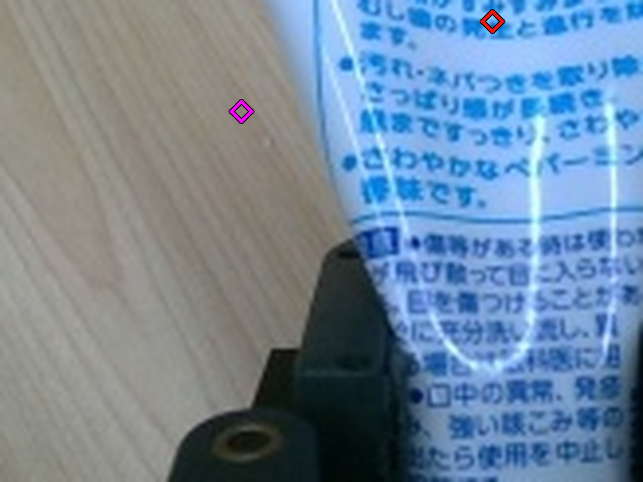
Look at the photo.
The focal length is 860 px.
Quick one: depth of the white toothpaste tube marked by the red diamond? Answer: 8.0 cm
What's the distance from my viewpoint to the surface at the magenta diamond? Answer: 16.9 cm
